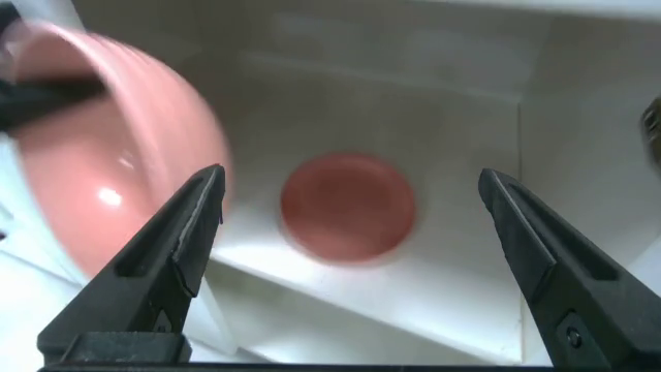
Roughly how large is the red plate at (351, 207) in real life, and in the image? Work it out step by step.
Actual span ≈ 16.9 cm
Endpoints: (281, 207), (414, 207)
Apparent span = 414 - 281 = 133 px
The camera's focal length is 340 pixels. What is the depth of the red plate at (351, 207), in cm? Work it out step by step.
Depth = focal length × actual span / apparent span = 340 × 16.9 / 133 = 43.2 cm
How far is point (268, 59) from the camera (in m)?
0.770
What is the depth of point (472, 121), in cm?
62.3
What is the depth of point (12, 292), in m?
0.817
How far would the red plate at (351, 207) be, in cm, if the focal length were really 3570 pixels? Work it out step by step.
Depth = focal length × actual span / apparent span = 3570 × 16.9 / 133 = 453.6 cm
